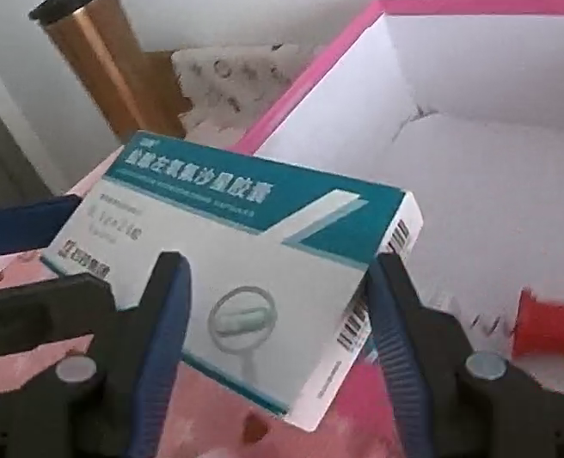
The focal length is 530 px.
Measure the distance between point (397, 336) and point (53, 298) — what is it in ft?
0.30

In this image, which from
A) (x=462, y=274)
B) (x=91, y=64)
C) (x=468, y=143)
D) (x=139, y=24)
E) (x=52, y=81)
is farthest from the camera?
(x=52, y=81)

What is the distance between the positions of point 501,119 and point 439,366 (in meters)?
0.32

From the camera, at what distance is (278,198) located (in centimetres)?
14.6

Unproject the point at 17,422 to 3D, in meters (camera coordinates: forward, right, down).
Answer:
(0.068, -0.038, 0.030)

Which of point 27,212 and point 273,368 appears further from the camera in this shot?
point 27,212

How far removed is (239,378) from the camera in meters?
0.12

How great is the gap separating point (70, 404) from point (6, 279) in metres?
0.45

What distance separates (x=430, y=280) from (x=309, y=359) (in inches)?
7.75

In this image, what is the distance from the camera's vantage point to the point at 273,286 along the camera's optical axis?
0.13 metres

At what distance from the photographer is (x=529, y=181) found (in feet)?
1.03

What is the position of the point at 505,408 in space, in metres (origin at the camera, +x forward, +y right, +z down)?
(0.072, 0.033, 0.028)

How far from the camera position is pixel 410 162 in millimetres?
372

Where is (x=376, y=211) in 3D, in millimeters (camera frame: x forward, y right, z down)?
(132, 24, -4)

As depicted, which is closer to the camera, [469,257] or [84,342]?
[469,257]

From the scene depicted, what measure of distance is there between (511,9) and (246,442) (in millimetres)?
297

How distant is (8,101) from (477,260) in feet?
4.66

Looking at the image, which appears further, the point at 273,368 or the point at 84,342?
the point at 84,342

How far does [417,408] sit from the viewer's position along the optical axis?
0.08m

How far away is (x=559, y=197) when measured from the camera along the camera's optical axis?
11.67 inches

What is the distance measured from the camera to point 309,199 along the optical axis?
0.464 ft

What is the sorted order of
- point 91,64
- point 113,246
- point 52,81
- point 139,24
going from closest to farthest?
point 113,246 < point 91,64 < point 139,24 < point 52,81

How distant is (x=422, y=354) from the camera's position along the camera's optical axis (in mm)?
87
